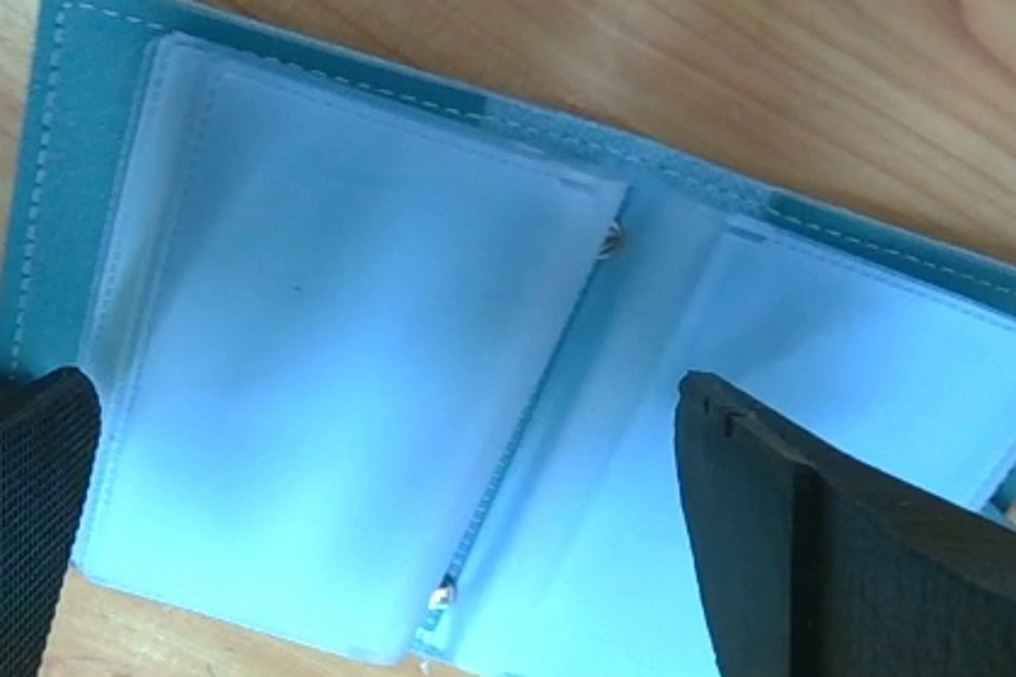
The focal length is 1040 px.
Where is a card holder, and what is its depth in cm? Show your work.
Position in the image: (354, 247)
Endpoints: (101, 296), (513, 428)
Size in the image = sqrt((513 - 101)**2 + (428 - 296)**2) = 433 px
Real size ~ 6.2 cm
Distance from the camera = focal length * real size / size in the image = 1040 * 6.2 / 433 = 14.9 cm
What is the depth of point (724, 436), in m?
0.124
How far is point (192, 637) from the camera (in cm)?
19.4
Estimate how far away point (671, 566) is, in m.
0.163
